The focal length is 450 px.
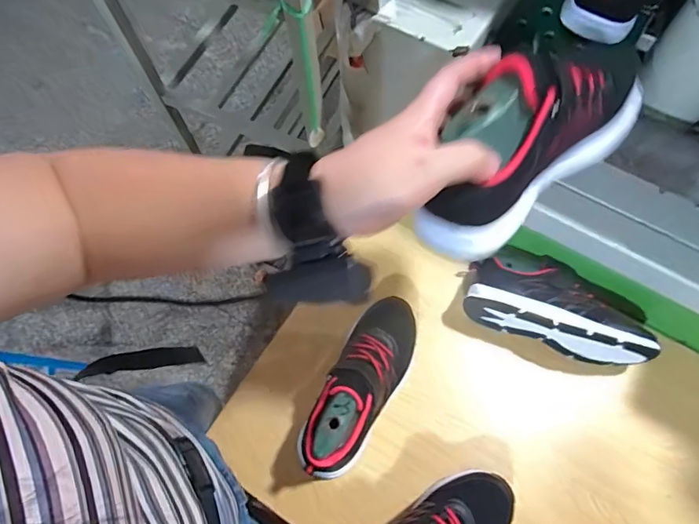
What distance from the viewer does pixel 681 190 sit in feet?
1.552

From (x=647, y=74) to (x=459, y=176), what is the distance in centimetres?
40.2

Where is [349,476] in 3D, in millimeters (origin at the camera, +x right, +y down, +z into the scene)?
(0, 273, 573)

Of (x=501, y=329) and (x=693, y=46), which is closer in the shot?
(x=693, y=46)

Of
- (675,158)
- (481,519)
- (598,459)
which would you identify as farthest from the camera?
(598,459)

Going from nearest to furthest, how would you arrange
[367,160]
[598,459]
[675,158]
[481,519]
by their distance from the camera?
[367,160], [675,158], [481,519], [598,459]

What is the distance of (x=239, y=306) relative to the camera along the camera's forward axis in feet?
4.767

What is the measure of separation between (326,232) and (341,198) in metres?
0.029

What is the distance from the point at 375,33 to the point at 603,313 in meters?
0.436

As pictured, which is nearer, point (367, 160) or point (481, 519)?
point (367, 160)

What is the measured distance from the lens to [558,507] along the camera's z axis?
1.868 feet

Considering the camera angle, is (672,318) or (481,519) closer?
(481,519)

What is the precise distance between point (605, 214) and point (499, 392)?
26.9cm

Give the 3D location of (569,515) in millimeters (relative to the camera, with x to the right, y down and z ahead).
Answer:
(276, 318, 564)

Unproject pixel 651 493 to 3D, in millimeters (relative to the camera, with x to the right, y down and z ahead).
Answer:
(377, 289, 562)

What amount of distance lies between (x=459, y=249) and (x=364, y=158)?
0.116 m

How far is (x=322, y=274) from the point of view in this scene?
29.6 cm

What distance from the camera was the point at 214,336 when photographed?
1436mm

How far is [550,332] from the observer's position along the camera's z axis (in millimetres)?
586

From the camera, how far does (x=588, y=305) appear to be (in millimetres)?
578

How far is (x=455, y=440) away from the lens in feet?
1.950

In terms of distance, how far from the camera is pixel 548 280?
0.600m

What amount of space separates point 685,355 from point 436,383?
0.342m
